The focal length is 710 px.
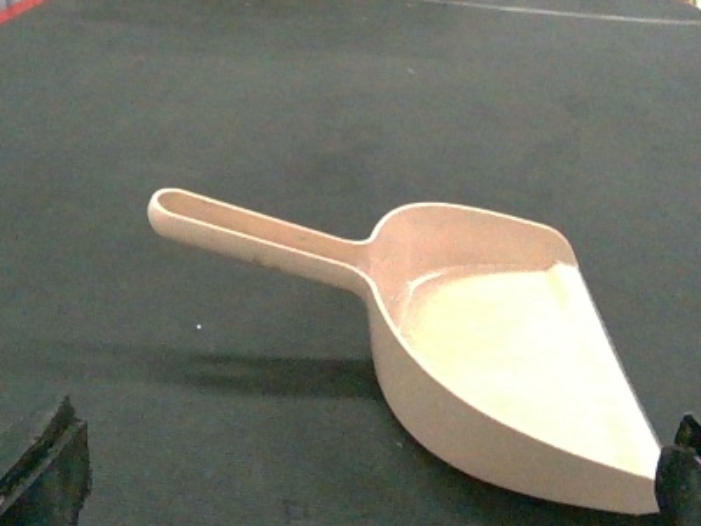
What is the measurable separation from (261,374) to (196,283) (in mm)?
105

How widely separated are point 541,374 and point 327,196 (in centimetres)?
27.9

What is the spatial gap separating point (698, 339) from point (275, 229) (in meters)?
0.286

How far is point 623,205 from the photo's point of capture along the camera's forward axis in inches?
25.41

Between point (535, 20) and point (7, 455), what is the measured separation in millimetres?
1402

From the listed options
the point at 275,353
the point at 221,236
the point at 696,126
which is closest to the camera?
the point at 221,236

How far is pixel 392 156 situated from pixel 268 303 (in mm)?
306

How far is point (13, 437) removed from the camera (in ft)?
0.286

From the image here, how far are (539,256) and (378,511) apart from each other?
25.5 cm

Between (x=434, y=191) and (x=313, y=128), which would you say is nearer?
(x=434, y=191)

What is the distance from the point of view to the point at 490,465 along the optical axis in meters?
0.333

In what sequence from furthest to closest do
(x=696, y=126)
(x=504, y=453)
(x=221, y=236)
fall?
(x=696, y=126) → (x=221, y=236) → (x=504, y=453)

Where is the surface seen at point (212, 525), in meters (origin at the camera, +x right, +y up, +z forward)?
(-0.063, -0.120, 0.320)

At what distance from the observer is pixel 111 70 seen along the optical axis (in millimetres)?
964

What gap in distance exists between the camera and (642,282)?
524mm

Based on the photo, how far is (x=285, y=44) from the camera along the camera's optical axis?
1.136 meters

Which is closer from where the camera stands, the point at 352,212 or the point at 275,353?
the point at 275,353

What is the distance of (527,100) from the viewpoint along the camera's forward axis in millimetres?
898

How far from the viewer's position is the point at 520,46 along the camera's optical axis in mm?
1147

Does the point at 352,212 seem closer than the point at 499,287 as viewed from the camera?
No

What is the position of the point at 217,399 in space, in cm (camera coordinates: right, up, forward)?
(-7.4, -7.6, 39.1)

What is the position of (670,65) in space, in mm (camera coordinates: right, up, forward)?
(480, 299, 1060)

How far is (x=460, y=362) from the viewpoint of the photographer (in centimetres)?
41.9
